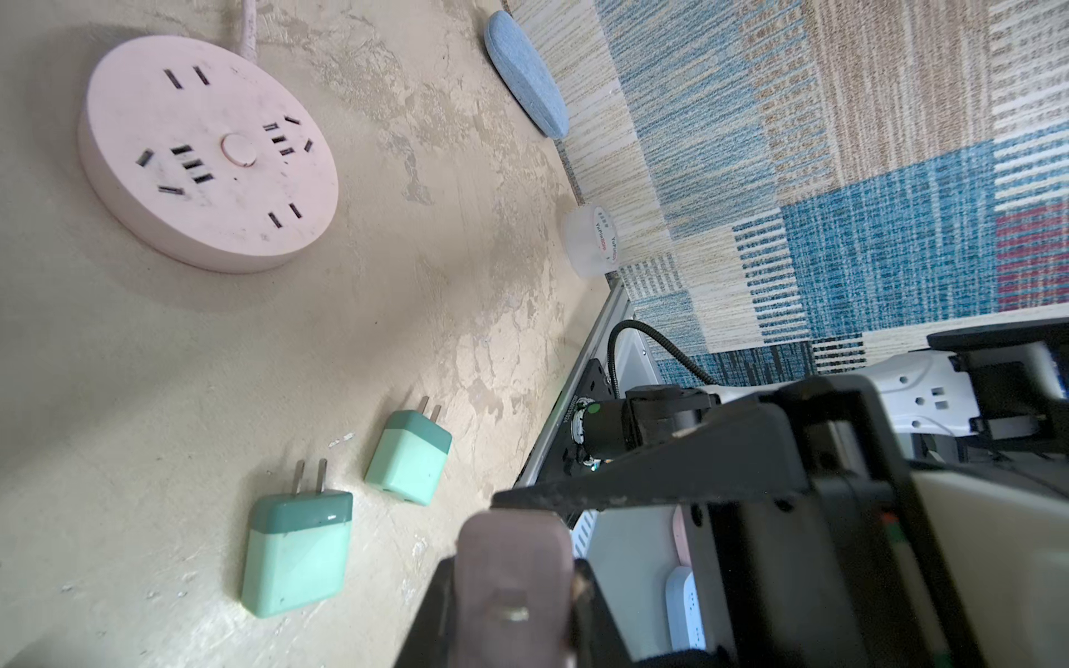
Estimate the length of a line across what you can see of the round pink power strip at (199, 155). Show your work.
Physical span ≈ 10.1 cm
Edges: (106, 204), (299, 103)
Span in the image = √((299 - 106)² + (204 - 103)²) = 218 px
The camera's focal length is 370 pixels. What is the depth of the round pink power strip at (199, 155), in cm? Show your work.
Distance from the camera = focal length · physical span / span in the image = 370 · 10.1 / 218 = 17.1 cm
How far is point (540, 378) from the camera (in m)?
0.410
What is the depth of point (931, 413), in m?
0.316
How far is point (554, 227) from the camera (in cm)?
50.3
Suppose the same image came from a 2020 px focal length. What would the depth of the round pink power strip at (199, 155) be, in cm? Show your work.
Distance from the camera = focal length · physical span / span in the image = 2020 · 10.1 / 218 = 93.6 cm
